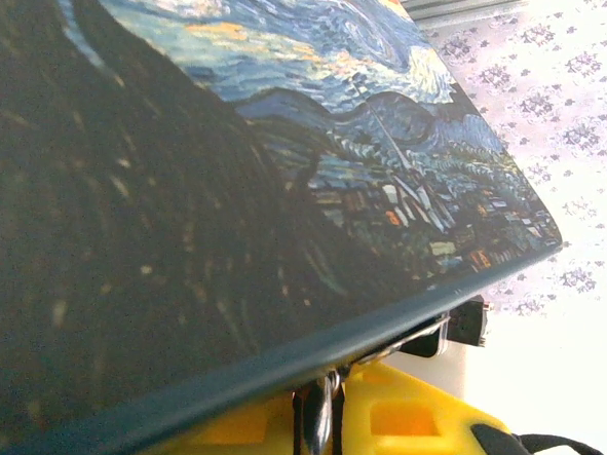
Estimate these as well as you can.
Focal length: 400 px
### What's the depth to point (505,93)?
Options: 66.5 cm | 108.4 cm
66.5 cm

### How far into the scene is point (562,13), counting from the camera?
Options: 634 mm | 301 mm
634 mm

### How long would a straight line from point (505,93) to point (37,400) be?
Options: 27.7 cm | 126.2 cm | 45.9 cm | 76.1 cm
76.1 cm

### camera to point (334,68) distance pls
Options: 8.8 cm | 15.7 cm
8.8 cm

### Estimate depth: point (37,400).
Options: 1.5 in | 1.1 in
1.5 in

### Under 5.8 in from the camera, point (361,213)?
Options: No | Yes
Yes

